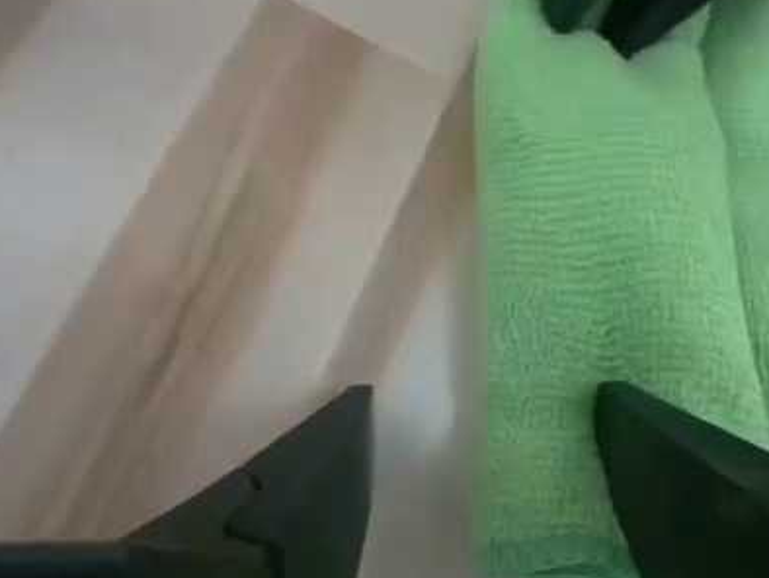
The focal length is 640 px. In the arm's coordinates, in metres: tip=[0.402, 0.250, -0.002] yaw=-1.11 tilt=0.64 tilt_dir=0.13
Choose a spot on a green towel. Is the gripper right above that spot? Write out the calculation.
Green towel: at (709, 264)
Where the gripper would land: (468, 410)
Gap right in the picture ≈ 0.041 m
Gap up in the picture ≈ 0.027 m
Picture right, in the arm's axes = (cos(yaw), sin(yaw)) = (cos(-1.11), sin(-1.11)) = (0.445, -0.896)
Picture up, in the arm's axes = (-sin(yaw), cos(yaw)) = (0.896, 0.445)
Move = gap right * picture right + gap up * picture up = 0.041 * (0.445, -0.896) + 0.027 * (0.896, 0.445) = (0.042, -0.025) m
Goal = tip + move = (0.402, 0.250) + (0.042, -0.025) = (0.444, 0.225) m
Length of the move = sqrt(0.042^2 + (-0.025)^2) = 0.049 m
Lined up (within 0.02 m)? 0.049 >= 0.02, so no
